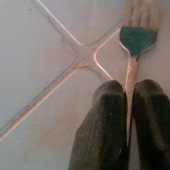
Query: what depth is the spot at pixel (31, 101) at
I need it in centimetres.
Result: 11.0 centimetres
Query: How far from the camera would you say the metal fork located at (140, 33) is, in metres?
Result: 0.115 metres
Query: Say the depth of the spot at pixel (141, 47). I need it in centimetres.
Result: 11.1 centimetres
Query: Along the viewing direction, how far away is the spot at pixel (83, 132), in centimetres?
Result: 6.7 centimetres
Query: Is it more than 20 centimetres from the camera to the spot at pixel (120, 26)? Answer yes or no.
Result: no
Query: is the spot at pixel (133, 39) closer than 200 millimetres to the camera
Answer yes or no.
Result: yes
